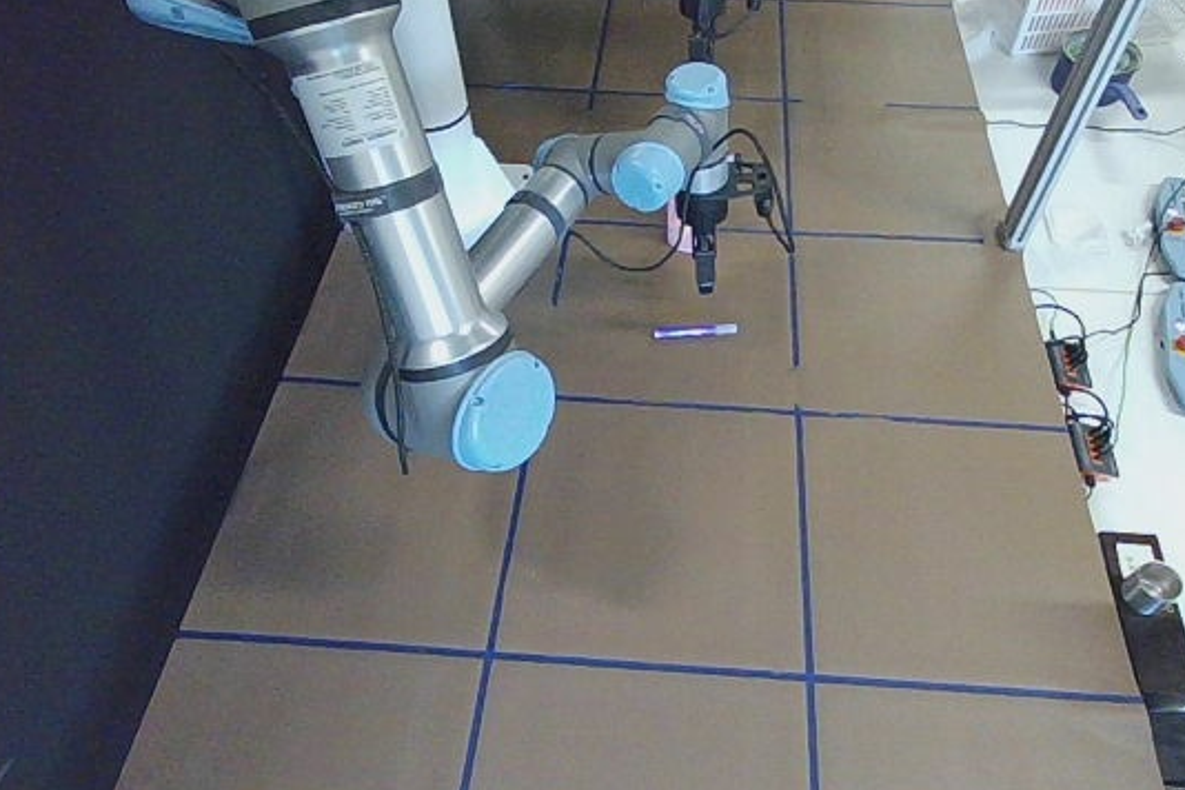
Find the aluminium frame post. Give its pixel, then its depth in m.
(1072, 127), 1.236 m
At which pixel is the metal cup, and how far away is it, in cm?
(1152, 586), 109.2 cm
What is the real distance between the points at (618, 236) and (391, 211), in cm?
82.0
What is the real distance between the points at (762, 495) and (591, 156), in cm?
51.0
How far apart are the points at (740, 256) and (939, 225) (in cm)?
37.5
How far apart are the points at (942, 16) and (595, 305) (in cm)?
118.5
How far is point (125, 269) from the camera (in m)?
1.005
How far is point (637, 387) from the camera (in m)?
1.263
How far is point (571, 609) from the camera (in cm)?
105.8
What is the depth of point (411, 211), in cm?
67.7
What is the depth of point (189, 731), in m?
0.973
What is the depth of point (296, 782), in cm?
93.9
